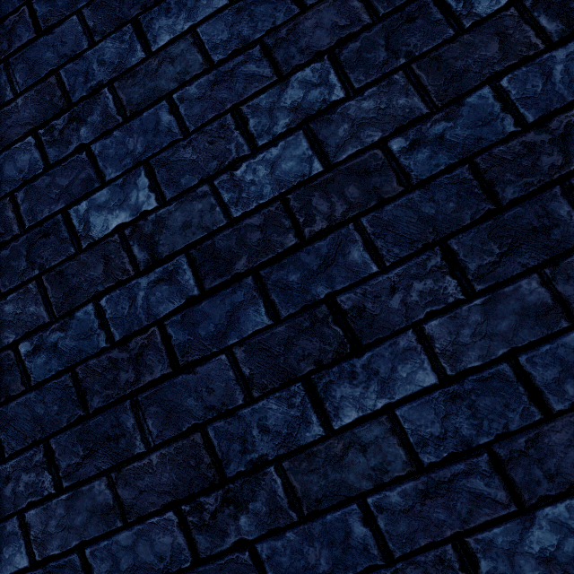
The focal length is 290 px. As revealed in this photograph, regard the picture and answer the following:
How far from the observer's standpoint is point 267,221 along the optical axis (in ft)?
3.16

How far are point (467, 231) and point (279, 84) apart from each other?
31.3 inches

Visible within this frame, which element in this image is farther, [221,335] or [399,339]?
[221,335]

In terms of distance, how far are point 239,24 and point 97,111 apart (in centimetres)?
63

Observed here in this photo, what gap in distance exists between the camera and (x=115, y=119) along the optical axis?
1.10m

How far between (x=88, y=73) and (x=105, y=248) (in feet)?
2.35

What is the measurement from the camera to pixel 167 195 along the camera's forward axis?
103cm

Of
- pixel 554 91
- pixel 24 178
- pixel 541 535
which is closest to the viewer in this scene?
pixel 541 535

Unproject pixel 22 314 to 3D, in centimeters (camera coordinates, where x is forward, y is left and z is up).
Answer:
(108, 100, -10)

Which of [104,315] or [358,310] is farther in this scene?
[104,315]

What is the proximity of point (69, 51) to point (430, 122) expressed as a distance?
4.67 feet

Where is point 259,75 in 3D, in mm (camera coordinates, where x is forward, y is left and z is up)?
(1016, 97, 747)

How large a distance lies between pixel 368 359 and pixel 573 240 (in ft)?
2.19

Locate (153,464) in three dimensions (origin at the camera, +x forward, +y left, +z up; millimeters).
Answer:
(951, 441, -587)

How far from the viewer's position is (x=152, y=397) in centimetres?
97

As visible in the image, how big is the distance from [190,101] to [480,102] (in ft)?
3.18

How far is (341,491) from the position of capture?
0.85 meters

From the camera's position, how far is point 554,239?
0.82 meters

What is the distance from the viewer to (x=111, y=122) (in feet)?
3.60

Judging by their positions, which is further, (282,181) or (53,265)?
(53,265)

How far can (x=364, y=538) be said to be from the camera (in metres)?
0.83

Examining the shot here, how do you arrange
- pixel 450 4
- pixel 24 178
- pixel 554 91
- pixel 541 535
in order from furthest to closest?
1. pixel 24 178
2. pixel 450 4
3. pixel 554 91
4. pixel 541 535

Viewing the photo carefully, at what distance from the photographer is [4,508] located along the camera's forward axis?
102 centimetres
